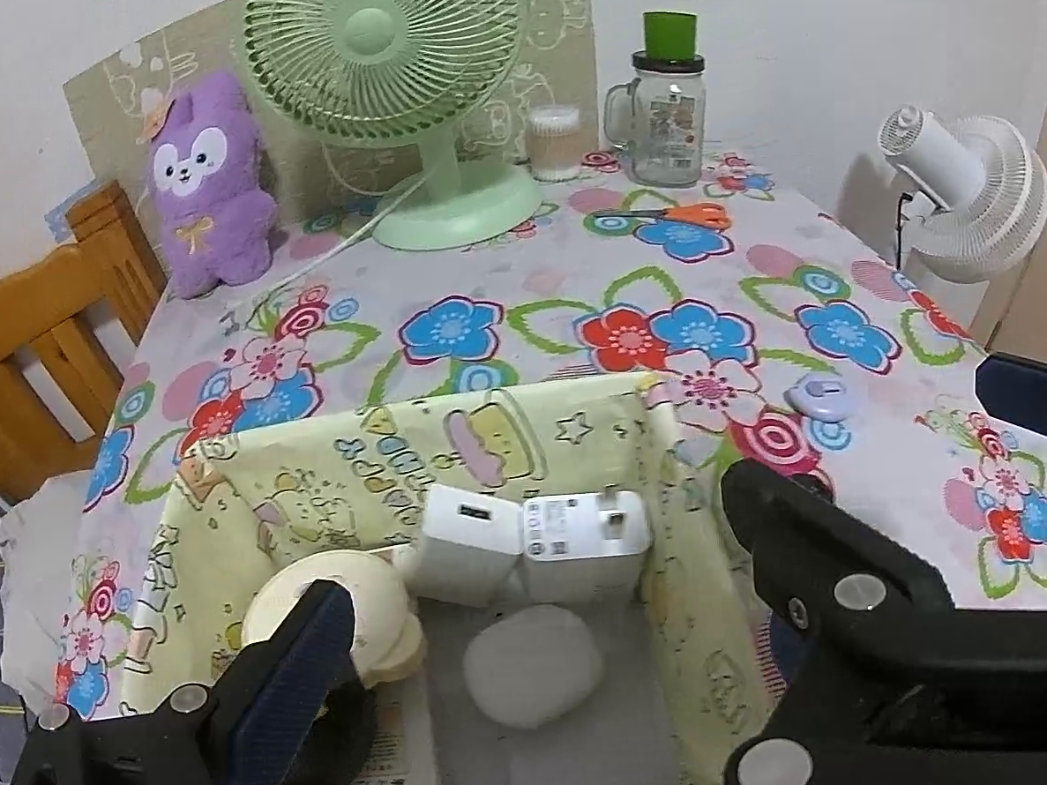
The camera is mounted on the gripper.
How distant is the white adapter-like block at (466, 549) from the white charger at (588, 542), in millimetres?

46 millimetres

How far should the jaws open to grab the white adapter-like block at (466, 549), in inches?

1.5 inches

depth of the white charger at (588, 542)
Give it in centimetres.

19.5 centimetres

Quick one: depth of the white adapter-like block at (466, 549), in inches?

7.8 inches

